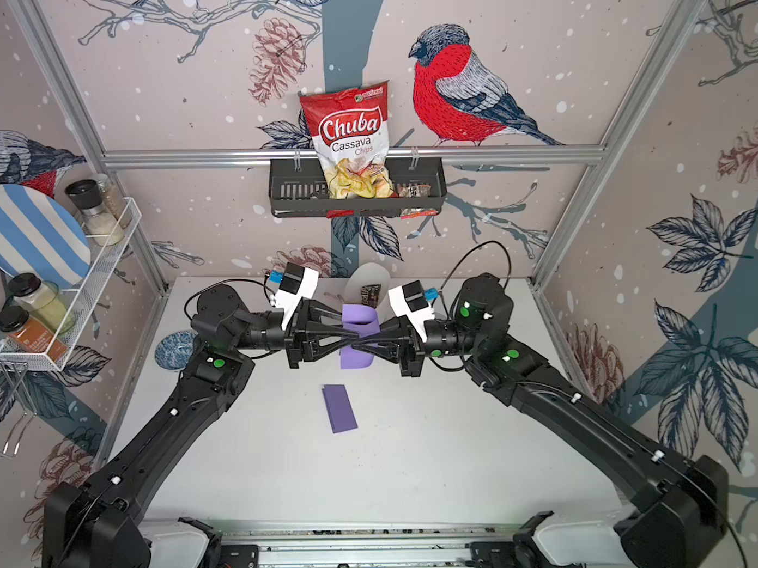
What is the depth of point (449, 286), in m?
0.554
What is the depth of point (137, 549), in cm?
42.5
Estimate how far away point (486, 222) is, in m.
1.161
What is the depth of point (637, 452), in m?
0.442
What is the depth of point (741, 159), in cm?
65.2
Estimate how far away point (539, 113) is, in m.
0.908
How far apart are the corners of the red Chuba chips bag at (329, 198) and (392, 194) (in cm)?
14.3
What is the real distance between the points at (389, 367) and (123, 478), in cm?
38.4
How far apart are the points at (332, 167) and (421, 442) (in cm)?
65.5
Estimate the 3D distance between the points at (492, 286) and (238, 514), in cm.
67.2
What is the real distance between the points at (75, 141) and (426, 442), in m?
1.050
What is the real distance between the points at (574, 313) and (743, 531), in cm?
58.6
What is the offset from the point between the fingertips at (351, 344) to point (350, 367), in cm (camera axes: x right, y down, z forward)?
0.0, 3.9, 2.5
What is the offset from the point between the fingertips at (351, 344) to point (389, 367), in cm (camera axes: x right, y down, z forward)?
6.0, 3.7, 0.4
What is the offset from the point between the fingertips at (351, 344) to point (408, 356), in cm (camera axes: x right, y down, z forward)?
8.8, 1.9, -0.8
